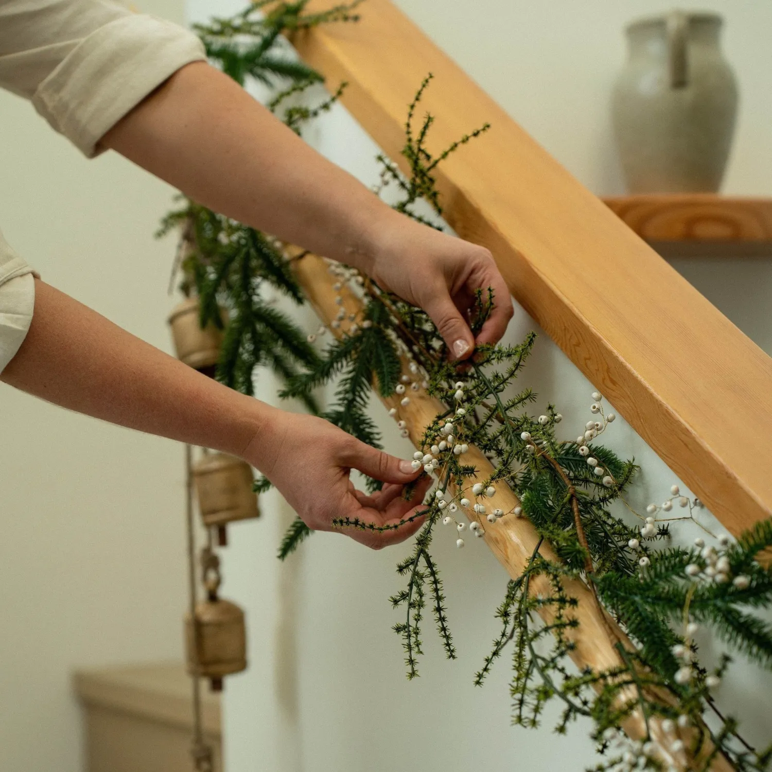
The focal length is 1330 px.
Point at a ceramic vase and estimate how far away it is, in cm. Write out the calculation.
Location: (674, 105)
Edges: (671, 191), (677, 11)
Size in the image = √((677 − 671)² + (191 − 11)²) = 180 px
Real size ≈ 20.6 cm
Depth = focal length × real size ÷ size in the image = 1330 × 20.6 ÷ 180 = 152.2 cm
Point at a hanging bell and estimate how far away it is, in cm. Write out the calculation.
Location: (215, 641)
Edges: (214, 691), (217, 597)
Size in the image = √((217 − 214)² + (691 − 597)²) = 94 px
Real size ≈ 11.3 cm
Depth = focal length × real size ÷ size in the image = 1330 × 11.3 ÷ 94 = 159.9 cm
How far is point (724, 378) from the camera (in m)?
0.965
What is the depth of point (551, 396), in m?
1.055
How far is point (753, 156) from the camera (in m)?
1.703
